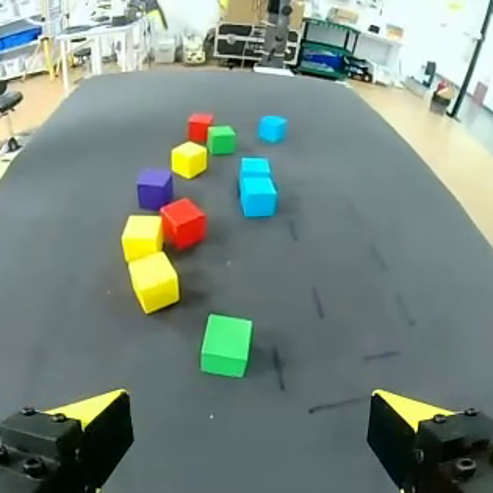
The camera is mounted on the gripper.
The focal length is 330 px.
How much is the width of the green cube at (229,334)? Round it.
3 centimetres

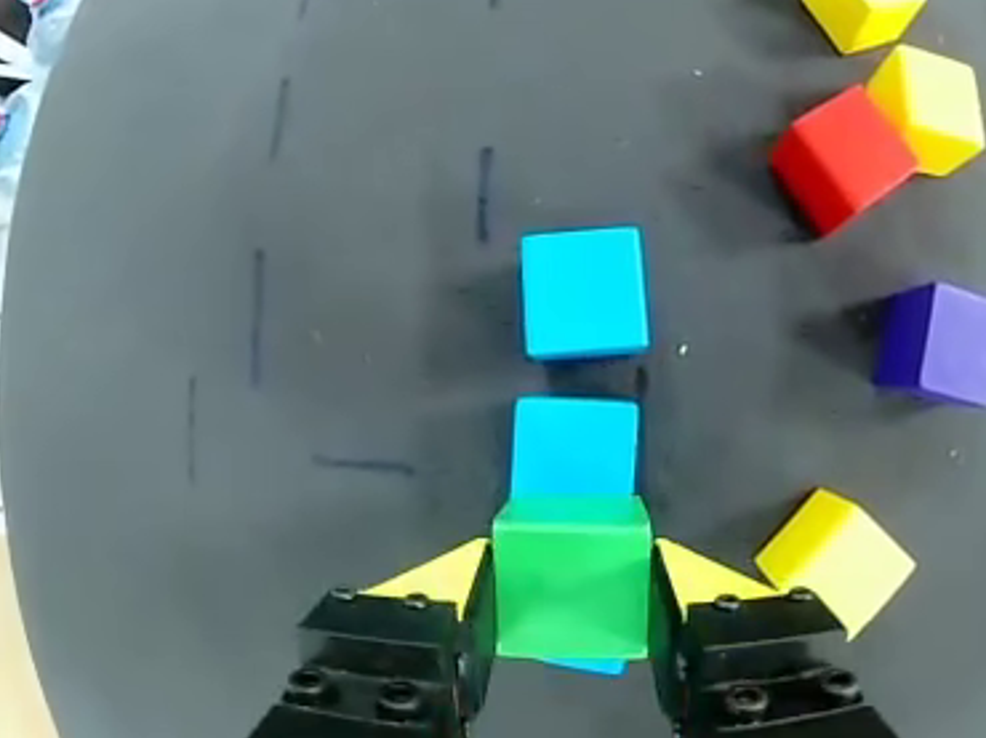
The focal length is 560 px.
How much is the width of the small sky-blue solid cube at (582,275)? Round it.
3 centimetres

